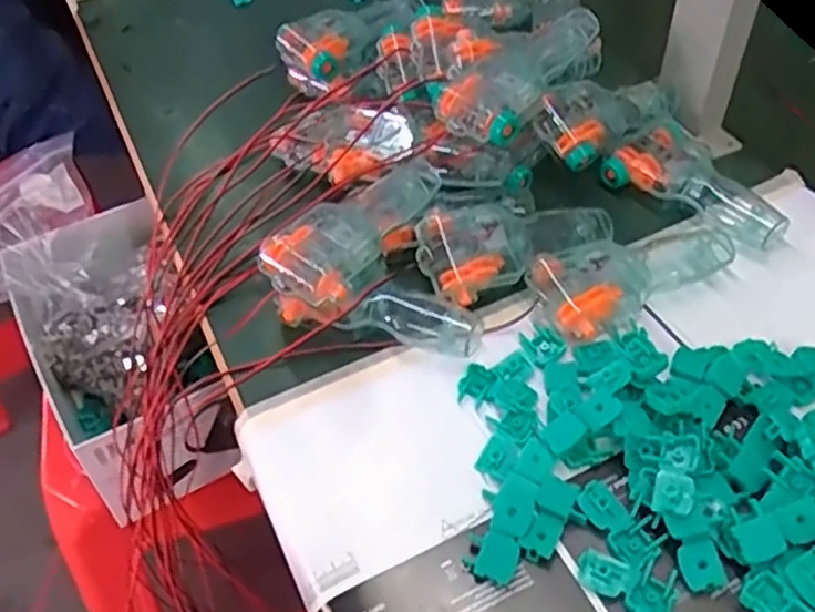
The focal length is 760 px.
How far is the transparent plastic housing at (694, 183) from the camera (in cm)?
51.3
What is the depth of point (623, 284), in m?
0.453
